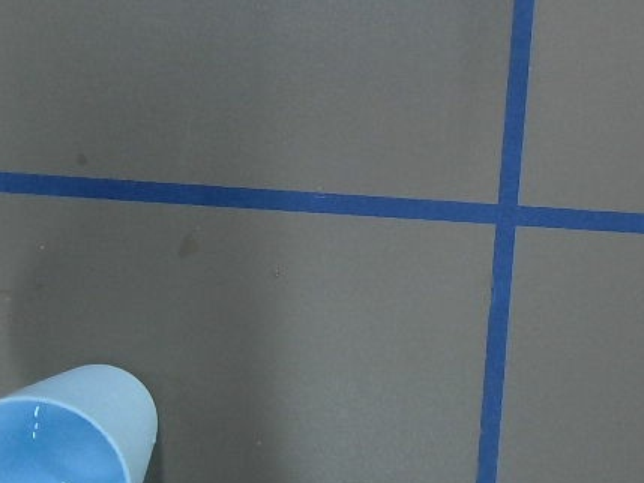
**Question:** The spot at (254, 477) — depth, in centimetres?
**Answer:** ~35.2 cm.

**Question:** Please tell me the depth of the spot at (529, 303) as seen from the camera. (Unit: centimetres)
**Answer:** ~34.1 cm.

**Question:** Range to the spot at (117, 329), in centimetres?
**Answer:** ~34.5 cm.

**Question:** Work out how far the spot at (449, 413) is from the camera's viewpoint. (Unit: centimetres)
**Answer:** ~34.7 cm.

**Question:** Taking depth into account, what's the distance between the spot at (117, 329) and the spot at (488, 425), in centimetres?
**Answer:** ~18.9 cm.

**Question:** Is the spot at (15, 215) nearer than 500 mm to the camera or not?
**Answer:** Yes.

